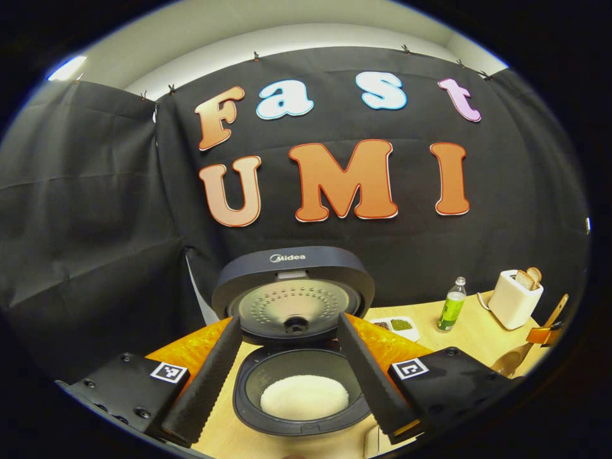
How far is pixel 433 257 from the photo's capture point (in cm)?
61.2

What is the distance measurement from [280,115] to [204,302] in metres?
1.116

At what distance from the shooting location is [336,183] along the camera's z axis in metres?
0.638

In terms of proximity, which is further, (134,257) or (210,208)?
(210,208)

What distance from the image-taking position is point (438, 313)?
0.542 m

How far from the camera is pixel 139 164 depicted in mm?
642

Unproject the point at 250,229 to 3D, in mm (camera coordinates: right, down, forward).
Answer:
(-220, -2, 784)

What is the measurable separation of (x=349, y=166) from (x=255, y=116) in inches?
16.62

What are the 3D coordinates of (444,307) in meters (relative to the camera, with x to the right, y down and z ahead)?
(0.409, 0.248, 0.448)

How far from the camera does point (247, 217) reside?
2.519 ft

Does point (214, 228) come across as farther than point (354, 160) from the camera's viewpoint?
Yes

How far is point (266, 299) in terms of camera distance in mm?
256

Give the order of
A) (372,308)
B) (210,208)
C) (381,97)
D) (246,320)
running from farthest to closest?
1. (210,208)
2. (372,308)
3. (381,97)
4. (246,320)

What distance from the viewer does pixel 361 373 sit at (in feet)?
0.269

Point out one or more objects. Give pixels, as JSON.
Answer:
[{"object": "rice cooker", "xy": [296, 389]}, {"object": "spoon", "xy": [508, 363]}]

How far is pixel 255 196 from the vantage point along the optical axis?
0.733 metres

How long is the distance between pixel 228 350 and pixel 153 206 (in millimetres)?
911

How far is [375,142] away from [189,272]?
3.504ft
